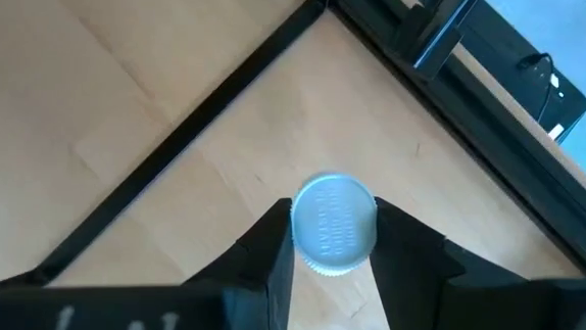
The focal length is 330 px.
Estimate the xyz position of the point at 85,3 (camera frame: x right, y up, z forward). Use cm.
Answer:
(-11.3, 8.8, 17.7)

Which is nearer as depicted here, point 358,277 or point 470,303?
point 470,303

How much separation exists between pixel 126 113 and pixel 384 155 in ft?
0.449

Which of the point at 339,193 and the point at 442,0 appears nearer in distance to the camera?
the point at 339,193

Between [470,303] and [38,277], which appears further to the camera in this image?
[38,277]

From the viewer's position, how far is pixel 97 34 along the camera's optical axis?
0.176 m

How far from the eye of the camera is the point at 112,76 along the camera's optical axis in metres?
0.175

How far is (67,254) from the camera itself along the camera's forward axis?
0.170 metres

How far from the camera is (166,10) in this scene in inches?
6.88

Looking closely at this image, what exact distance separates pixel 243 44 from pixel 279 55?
2.0 centimetres

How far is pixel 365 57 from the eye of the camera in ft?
0.547

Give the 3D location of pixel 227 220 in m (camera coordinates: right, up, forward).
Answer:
(-0.033, -0.028, 0.168)

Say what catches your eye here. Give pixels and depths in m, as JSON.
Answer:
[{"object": "white-capped bottle", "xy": [332, 226], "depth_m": 0.091}]

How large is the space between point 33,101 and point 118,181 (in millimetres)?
64

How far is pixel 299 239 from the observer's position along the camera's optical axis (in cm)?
9.0

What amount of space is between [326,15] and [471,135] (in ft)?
0.307

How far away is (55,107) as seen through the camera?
6.90 inches

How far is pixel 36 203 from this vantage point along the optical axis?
0.569 feet
